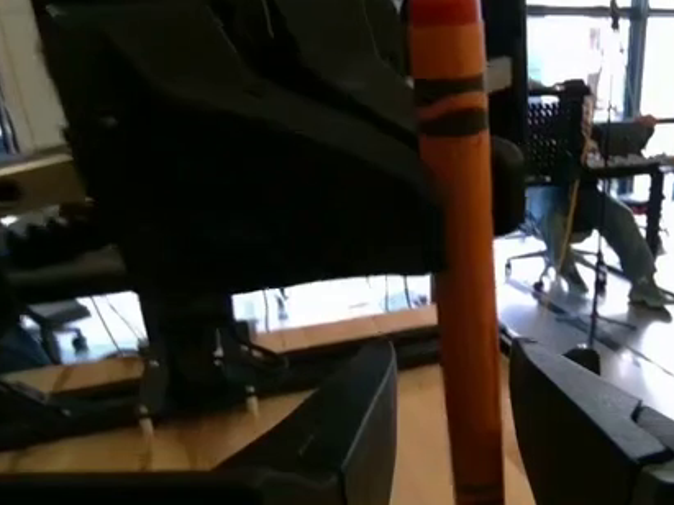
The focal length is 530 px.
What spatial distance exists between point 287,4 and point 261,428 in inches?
19.65

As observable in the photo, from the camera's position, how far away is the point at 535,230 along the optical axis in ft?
9.959

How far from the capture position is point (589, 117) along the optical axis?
2.213m

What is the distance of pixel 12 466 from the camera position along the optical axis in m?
0.535

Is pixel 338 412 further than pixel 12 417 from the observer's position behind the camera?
No

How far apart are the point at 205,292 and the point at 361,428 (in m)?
0.059

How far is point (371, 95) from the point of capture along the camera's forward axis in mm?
91

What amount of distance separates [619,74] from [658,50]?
45.2 cm

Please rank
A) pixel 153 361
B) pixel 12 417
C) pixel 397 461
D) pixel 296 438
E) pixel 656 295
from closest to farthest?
pixel 296 438, pixel 397 461, pixel 12 417, pixel 153 361, pixel 656 295

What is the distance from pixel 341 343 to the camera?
681 millimetres

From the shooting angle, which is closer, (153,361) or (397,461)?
(397,461)

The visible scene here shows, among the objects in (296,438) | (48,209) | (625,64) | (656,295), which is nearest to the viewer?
(296,438)

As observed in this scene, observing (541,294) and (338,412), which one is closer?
(338,412)

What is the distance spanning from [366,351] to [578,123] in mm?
2426

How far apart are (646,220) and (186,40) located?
11.336 ft

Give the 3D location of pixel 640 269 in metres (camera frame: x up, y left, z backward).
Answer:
(-0.095, -1.715, -2.799)

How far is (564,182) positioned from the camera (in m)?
2.278

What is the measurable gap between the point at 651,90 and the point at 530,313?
243.2cm

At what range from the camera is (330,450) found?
62mm

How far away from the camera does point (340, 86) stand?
9.6 cm

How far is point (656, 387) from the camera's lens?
199.9 cm

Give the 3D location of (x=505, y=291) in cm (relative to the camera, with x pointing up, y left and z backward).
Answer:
(-23.0, -101.5, -308.0)

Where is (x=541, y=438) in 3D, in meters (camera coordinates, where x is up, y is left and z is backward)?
(-0.030, -0.033, -0.082)
